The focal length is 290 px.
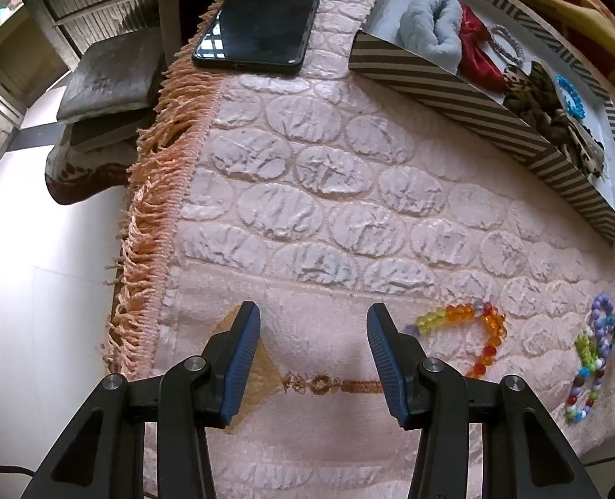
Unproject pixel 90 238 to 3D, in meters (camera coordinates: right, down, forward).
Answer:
(-0.838, -0.035, 0.875)

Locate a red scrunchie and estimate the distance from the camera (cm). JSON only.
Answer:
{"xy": [478, 50], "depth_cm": 16.2}

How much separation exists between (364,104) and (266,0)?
127mm

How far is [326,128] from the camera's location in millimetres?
151

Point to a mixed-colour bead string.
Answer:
(588, 385)

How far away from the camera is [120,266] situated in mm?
136

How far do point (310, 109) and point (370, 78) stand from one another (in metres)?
0.051

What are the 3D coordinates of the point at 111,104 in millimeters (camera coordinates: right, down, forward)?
(-404, -294, 430)

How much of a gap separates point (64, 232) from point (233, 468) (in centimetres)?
122.8

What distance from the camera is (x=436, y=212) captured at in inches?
5.99

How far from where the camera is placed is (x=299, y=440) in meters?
0.125

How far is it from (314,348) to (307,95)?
140 mm

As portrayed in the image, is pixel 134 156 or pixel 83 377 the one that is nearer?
pixel 134 156

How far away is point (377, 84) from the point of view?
0.161 meters

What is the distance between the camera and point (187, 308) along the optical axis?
0.422 feet

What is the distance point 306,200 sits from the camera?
0.475 ft

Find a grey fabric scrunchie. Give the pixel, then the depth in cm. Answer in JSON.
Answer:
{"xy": [432, 27], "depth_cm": 12.7}

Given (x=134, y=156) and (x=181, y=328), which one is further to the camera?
(x=134, y=156)

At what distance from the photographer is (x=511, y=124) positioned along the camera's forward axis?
0.134 meters

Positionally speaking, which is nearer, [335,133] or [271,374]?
[271,374]
